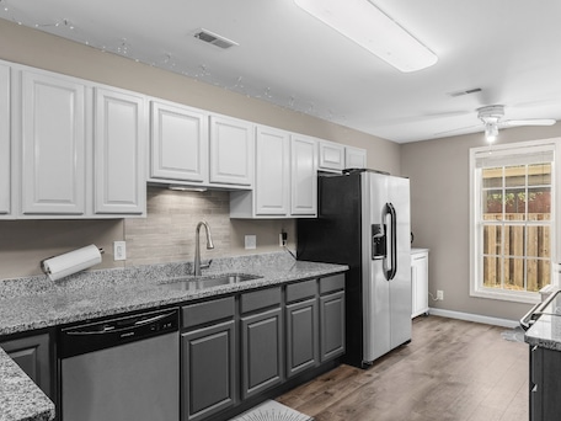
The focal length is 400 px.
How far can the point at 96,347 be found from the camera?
1.89m

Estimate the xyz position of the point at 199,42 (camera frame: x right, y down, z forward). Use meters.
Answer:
(-0.53, -1.09, 2.63)

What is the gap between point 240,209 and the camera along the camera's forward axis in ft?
11.1

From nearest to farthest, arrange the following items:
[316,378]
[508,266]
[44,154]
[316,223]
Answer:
[44,154] < [316,378] < [316,223] < [508,266]

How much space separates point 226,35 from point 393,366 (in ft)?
10.1

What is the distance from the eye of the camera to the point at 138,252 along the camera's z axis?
9.21 ft

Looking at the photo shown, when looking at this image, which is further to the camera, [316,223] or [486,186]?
[486,186]

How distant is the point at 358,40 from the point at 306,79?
0.98 metres

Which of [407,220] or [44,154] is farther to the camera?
[407,220]

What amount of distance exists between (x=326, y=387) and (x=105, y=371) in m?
1.89

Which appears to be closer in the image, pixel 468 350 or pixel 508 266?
pixel 468 350

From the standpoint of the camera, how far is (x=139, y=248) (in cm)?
282

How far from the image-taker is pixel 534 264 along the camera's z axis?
4.90 meters

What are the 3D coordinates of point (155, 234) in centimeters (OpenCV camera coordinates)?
(-93, 18, 293)

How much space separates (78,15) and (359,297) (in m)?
2.99

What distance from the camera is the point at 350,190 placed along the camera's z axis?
12.2ft

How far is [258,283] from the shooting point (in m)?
2.79

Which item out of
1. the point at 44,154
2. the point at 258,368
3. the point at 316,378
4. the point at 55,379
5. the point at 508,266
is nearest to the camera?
the point at 55,379

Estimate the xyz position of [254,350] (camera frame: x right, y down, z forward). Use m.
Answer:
(-0.19, 0.99, 2.75)

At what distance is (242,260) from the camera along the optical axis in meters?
3.53

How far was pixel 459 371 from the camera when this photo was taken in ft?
11.6

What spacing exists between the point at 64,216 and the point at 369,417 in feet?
7.70

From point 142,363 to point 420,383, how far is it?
232 cm
